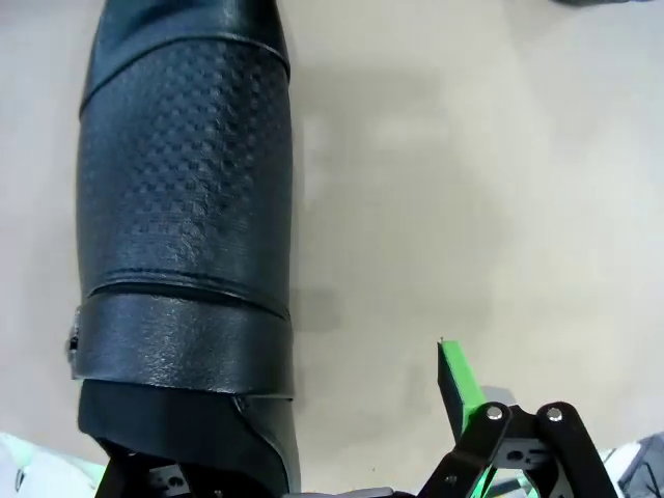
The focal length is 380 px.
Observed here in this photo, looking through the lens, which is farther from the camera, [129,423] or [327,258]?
[327,258]

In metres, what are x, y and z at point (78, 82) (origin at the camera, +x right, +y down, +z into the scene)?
(-0.119, -0.080, 0.133)

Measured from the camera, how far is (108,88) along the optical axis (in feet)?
0.351

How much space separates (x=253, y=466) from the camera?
89 mm

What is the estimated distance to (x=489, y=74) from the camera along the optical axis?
144 millimetres

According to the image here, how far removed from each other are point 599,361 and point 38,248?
351 mm

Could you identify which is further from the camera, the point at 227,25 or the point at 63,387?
the point at 63,387

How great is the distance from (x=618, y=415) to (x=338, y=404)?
24.4cm

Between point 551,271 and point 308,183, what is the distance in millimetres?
135

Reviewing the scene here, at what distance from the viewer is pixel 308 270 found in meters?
0.171

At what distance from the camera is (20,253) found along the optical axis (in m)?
0.158

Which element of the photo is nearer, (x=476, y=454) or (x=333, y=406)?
(x=476, y=454)

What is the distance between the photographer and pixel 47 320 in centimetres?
17.2

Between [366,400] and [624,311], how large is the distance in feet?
0.583

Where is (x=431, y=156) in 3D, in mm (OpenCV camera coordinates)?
(42, -43, 156)

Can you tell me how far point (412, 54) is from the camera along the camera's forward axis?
0.461ft

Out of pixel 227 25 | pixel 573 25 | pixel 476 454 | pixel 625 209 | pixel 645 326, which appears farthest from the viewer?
pixel 645 326

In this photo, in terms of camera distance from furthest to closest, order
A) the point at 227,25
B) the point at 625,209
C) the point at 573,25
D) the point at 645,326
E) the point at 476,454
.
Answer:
the point at 645,326
the point at 625,209
the point at 573,25
the point at 227,25
the point at 476,454

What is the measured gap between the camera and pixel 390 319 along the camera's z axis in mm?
182

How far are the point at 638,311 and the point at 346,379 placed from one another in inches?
8.00

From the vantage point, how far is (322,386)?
193mm

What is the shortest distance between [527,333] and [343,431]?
12.0 cm

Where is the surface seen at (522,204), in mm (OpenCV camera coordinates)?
(91, -24, 166)
